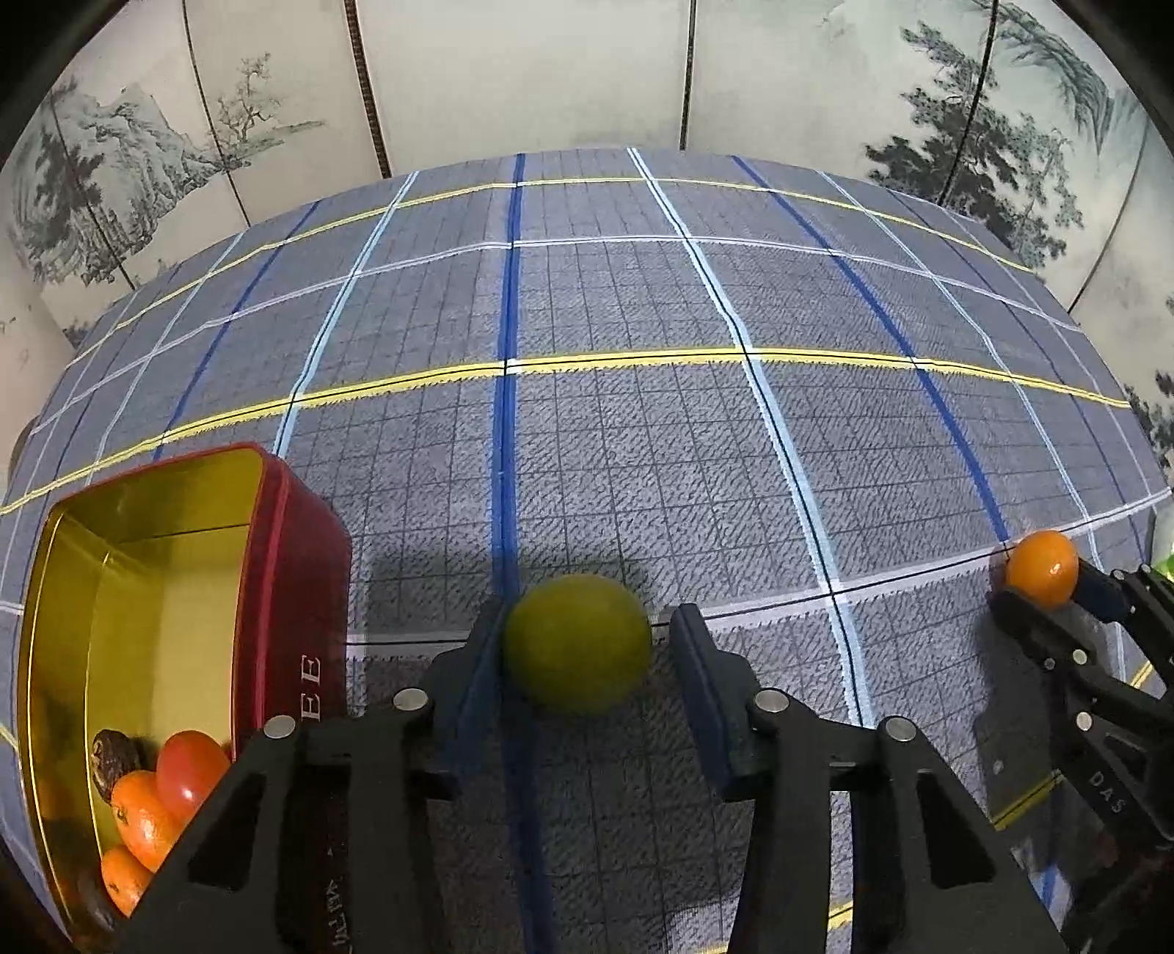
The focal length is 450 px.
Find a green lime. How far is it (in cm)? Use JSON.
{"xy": [577, 634], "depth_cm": 9.5}
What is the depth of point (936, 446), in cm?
15.8
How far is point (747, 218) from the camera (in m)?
0.257
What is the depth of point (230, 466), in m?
0.107
